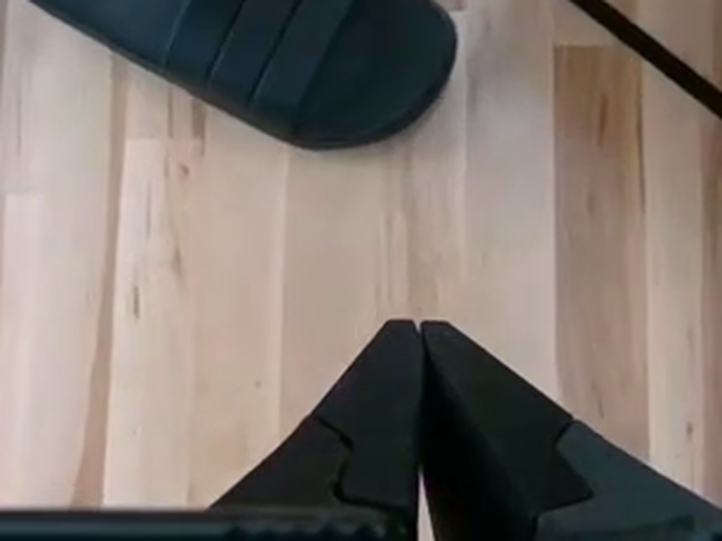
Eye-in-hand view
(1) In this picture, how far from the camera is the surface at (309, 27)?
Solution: about 342 mm
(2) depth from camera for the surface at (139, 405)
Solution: about 401 mm
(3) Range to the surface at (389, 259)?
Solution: about 392 mm
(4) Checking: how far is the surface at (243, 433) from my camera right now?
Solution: about 395 mm
